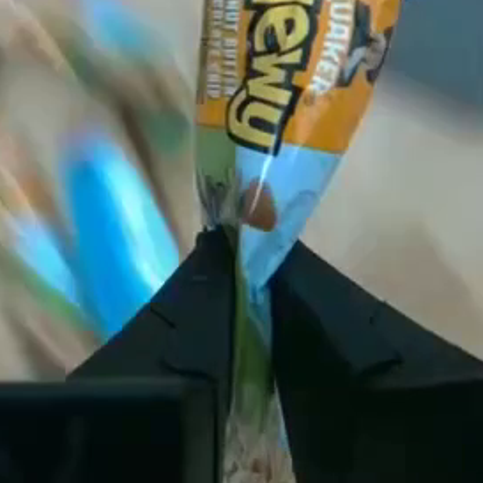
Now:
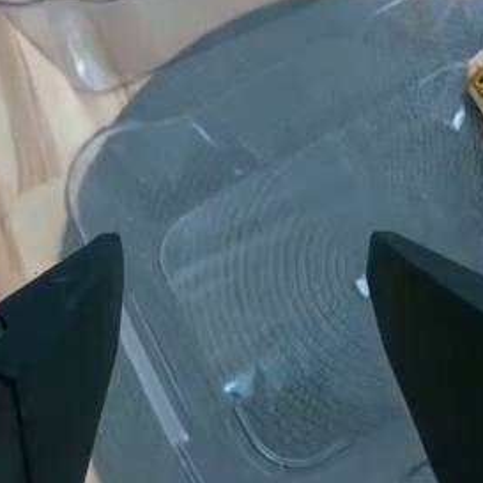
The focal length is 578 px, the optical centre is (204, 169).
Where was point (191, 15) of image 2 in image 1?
out of view
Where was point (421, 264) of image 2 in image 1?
on the gripper
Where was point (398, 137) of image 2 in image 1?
out of view
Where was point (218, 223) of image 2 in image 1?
out of view
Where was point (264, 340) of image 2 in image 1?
out of view
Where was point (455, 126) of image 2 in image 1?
out of view
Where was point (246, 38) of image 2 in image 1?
out of view
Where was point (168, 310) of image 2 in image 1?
out of view
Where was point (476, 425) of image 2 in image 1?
on the gripper
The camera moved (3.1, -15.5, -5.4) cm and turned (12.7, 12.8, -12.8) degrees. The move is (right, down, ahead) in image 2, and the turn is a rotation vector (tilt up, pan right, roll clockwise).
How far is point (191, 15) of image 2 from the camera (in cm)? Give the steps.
Match in image 1: out of view, so can't triangulate
Depth by eye ≈ 37.7 cm
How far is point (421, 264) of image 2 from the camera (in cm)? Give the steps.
Match in image 1: it moves with the camera, so can't triangulate
Depth by eye ≈ 8.8 cm
